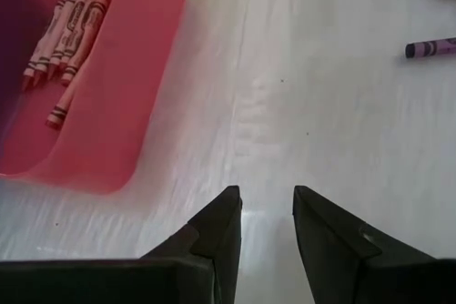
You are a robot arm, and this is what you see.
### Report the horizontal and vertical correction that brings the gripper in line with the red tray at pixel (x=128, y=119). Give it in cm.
Left 7.3 centimeters / up 1.5 centimeters.

